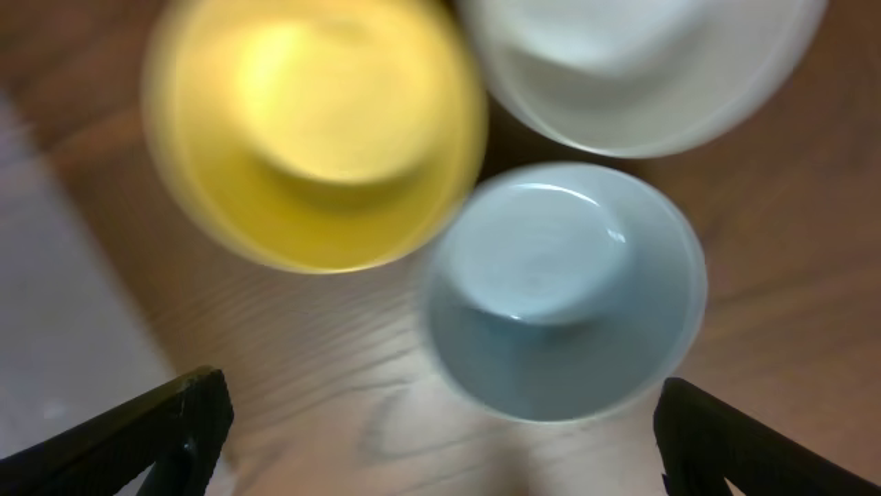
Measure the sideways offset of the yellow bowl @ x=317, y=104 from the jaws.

left: 0.057 meters

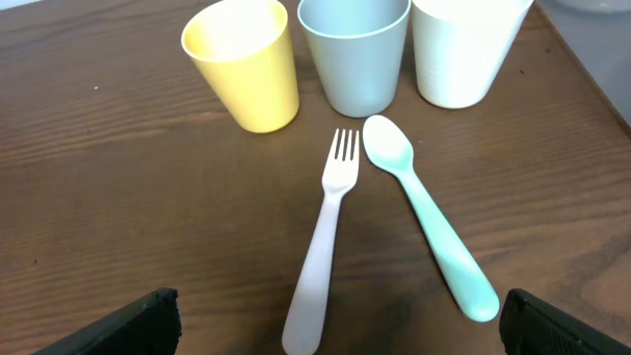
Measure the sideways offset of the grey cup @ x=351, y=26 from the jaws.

right: 0.013 meters

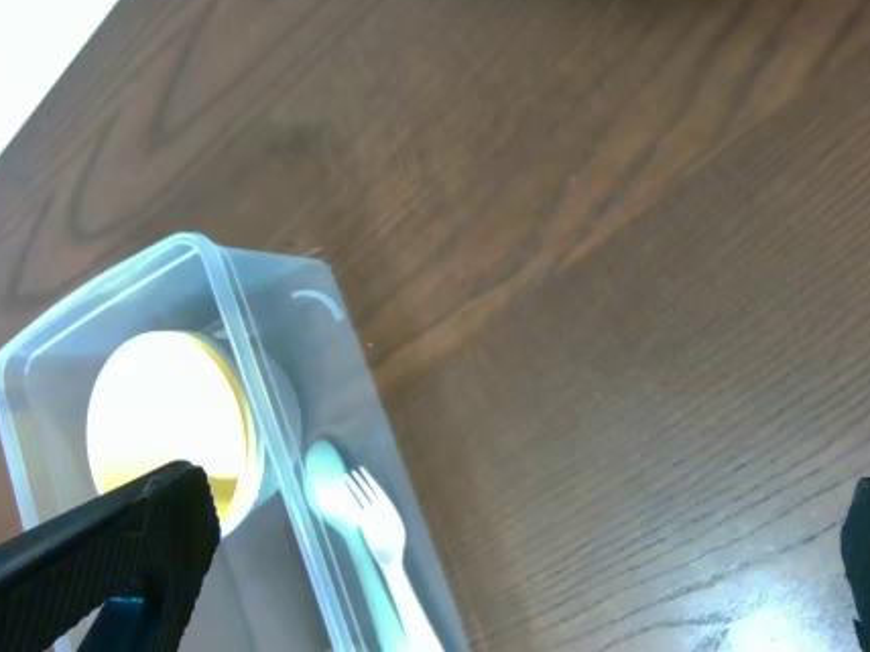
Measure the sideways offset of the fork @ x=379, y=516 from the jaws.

left: 0.082 meters

